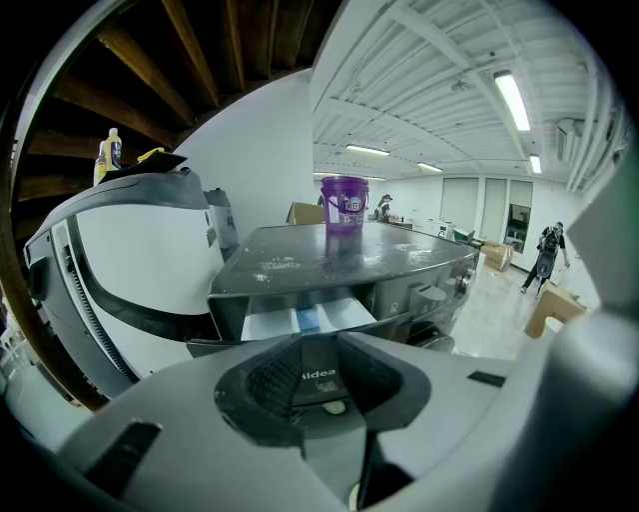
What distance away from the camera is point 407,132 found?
232.3 centimetres

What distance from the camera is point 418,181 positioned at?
15.432 feet

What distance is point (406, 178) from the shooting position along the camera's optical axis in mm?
4947

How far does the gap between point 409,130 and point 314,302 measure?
3.850 m

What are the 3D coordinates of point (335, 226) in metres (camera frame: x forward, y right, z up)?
(0.518, 0.062, 0.112)

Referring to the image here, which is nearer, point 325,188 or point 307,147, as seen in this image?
point 325,188

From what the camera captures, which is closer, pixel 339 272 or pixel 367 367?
pixel 367 367

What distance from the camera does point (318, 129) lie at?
2665 millimetres

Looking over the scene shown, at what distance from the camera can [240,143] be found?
1135mm

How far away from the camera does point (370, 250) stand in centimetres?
30.5

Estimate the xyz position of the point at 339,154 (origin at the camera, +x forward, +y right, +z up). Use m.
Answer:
(3.947, 0.645, 3.099)

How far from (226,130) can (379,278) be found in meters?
1.783

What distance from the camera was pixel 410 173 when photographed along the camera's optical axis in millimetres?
4668

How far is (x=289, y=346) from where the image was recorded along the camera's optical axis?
0.093m

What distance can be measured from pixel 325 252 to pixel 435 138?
164.89 inches

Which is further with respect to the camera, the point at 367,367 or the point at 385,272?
the point at 385,272

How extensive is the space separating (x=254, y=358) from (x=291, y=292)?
0.103 meters

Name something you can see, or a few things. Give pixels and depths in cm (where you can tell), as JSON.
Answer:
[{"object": "yellow bottle", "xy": [108, 154]}, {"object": "purple bucket", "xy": [344, 204], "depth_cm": 47.3}]
